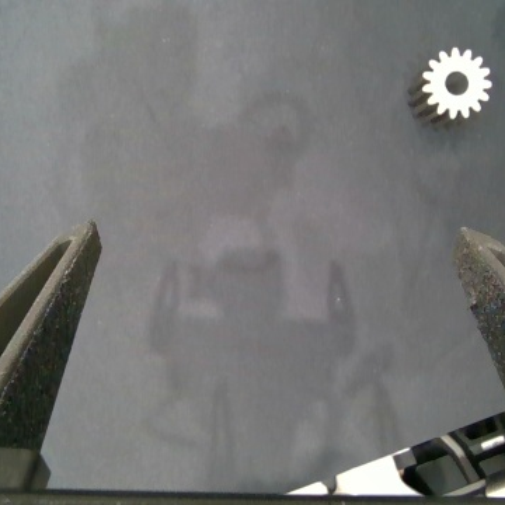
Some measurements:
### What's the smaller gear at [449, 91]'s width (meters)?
0.040 m

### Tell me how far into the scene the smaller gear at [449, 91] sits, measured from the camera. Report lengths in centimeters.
29.4 cm

